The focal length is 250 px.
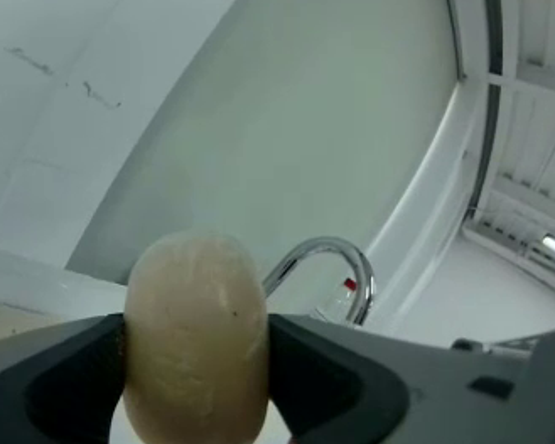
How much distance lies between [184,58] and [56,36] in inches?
4.99

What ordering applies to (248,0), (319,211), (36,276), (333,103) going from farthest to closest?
(319,211)
(333,103)
(248,0)
(36,276)

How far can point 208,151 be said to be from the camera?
0.468 metres

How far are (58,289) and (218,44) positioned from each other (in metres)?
0.455

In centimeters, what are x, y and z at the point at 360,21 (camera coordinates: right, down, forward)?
(27.1, -54.5, 61.5)

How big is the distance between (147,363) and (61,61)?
239mm

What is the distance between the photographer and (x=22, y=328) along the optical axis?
0.529 ft

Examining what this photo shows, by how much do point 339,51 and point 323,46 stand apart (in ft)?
0.246

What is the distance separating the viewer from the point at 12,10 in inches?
3.40

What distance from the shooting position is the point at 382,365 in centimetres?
5.8

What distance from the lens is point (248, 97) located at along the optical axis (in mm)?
476

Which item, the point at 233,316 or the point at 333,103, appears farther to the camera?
the point at 333,103

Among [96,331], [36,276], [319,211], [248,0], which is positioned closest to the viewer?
[96,331]

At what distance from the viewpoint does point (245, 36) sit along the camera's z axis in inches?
15.98

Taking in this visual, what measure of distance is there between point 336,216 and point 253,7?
776 millimetres

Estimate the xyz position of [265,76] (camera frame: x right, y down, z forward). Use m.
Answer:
(-0.011, -0.297, 0.482)

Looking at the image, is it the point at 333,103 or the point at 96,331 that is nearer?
the point at 96,331

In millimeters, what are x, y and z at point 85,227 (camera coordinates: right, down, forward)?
(-204, 10, 223)

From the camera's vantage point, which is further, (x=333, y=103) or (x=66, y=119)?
(x=333, y=103)

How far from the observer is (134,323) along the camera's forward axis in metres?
0.079

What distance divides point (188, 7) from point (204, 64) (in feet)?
0.658

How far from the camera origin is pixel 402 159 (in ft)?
4.199

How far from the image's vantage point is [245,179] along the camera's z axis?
0.577m
